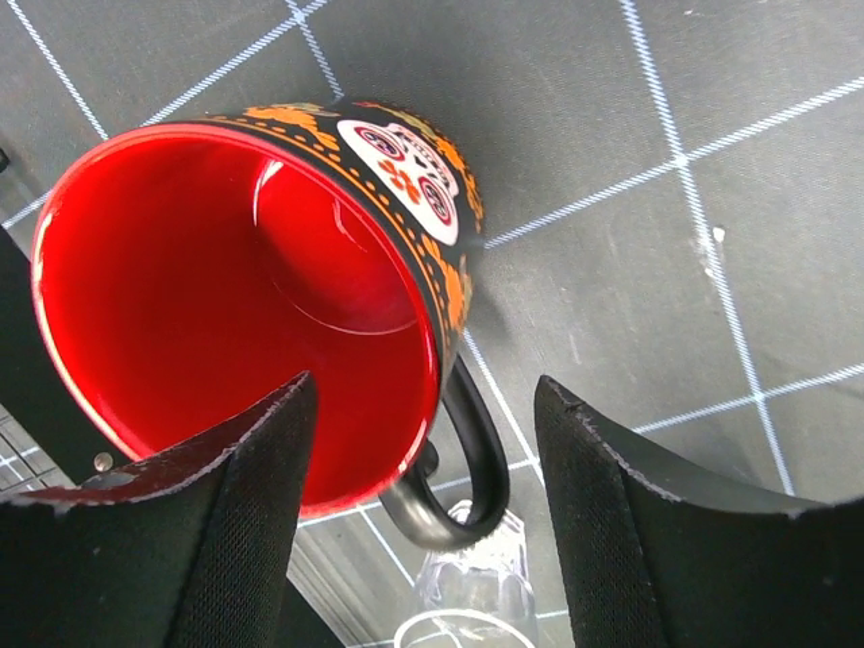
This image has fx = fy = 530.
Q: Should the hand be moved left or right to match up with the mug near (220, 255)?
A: I'd say left.
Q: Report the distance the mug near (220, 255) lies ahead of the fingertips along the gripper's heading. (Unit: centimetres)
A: Around 6.2 centimetres to go.
